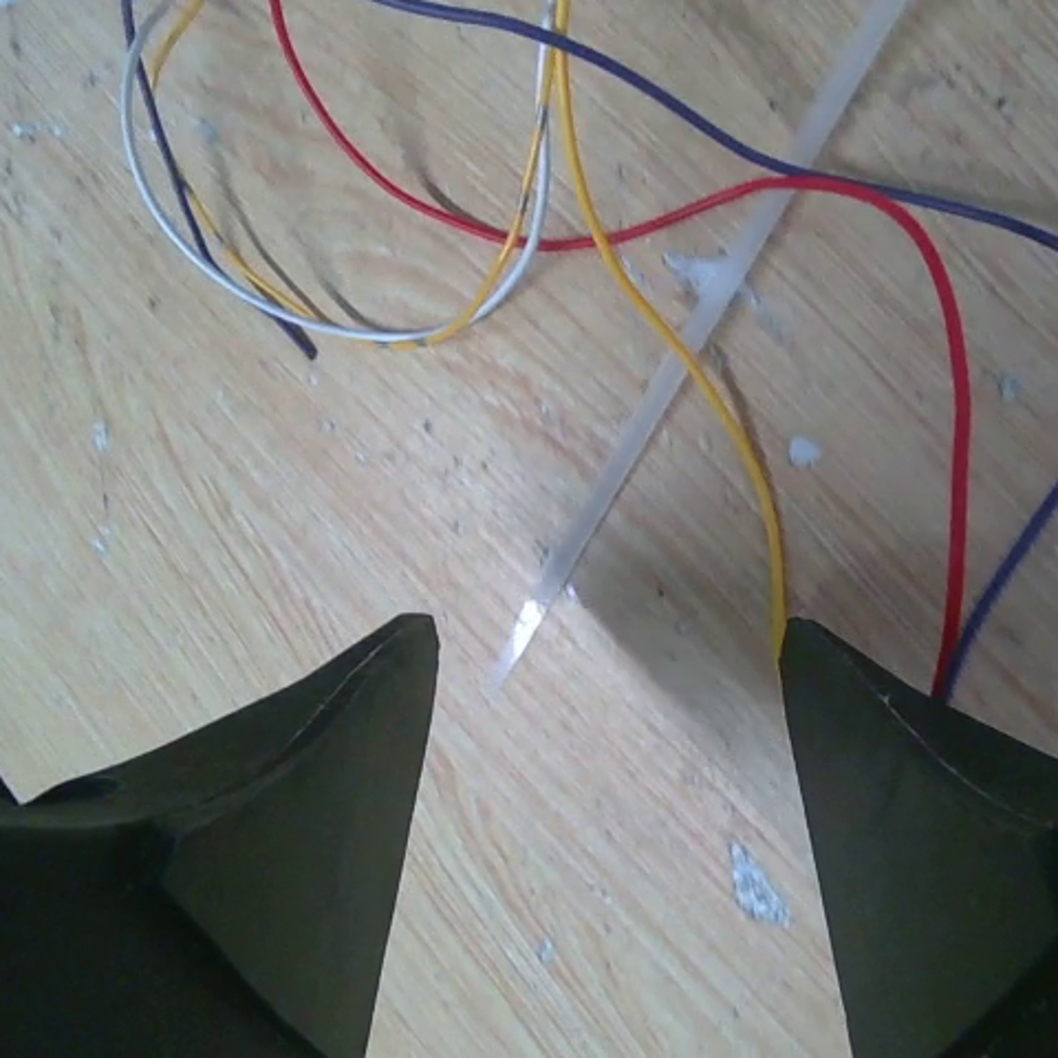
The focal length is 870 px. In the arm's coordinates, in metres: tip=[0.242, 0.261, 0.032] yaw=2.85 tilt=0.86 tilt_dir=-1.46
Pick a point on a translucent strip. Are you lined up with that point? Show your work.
Translucent strip: pixel (638, 435)
Spot straight below the gripper: (652, 616)
Offset right in the image ≈ -0.002 m
Offset up in the image ≈ 0.035 m
Image right, in the arm's axes = (cos(yaw), sin(yaw)) = (cos(2.85), sin(2.85)) = (-0.958, 0.287)
Image up, in the arm's axes = (-sin(yaw), cos(yaw)) = (-0.287, -0.958)
Move = offset right · image right + offset up · image up = -0.002 · (-0.958, 0.287) + 0.035 · (-0.287, -0.958) = (-0.008, -0.034) m
New position = tip + move = (0.242, 0.261) + (-0.008, -0.034) = (0.234, 0.227) m
Distance to move = √((-0.008)² + (-0.034)²) = 0.035 m
Lined up (within 0.02 m)? 0.035 ≥ 0.02, so no
